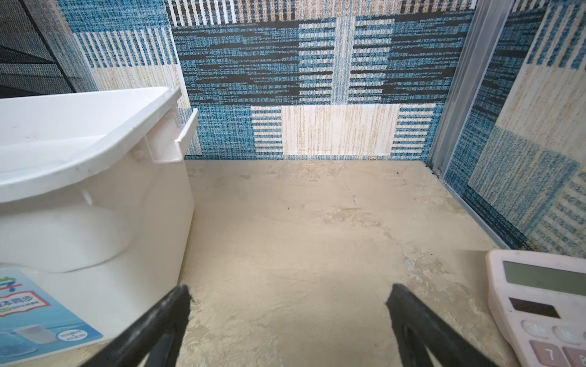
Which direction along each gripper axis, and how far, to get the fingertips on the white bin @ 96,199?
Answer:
Left 11.1 cm / up 2.4 cm / forward 4.2 cm
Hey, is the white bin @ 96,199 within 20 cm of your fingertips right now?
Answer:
Yes
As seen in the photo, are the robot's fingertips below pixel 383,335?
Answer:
No
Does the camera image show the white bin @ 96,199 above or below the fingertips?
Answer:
Above
